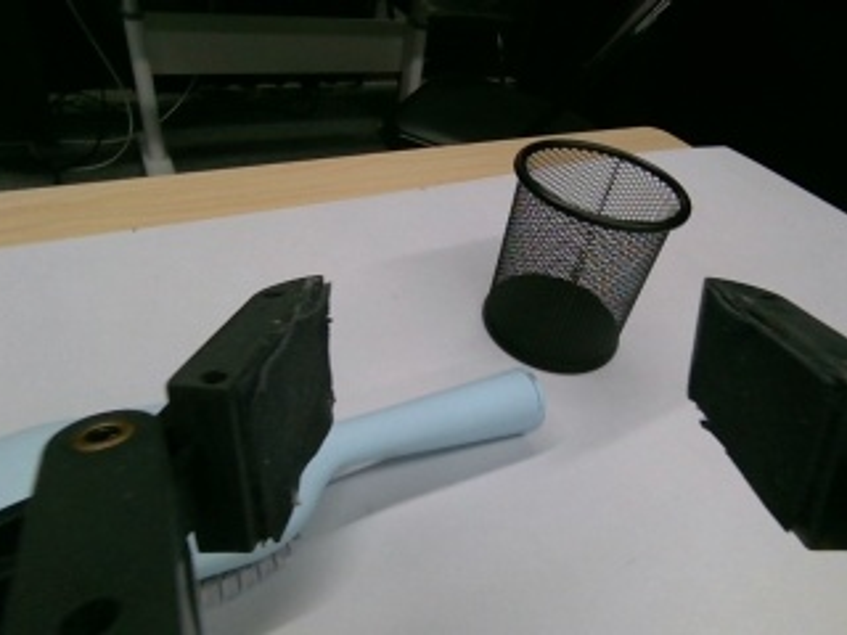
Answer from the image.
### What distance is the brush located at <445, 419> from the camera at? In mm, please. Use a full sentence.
The estimated depth of the brush located at <445, 419> from the camera is 246 millimeters.

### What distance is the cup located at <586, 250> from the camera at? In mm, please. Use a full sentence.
The estimated depth of the cup located at <586, 250> from the camera is 268 millimeters.

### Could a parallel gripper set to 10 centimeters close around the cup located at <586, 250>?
yes

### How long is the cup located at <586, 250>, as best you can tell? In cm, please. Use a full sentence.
Measured end to end, the cup located at <586, 250> is approximately 12.8 centimeters.

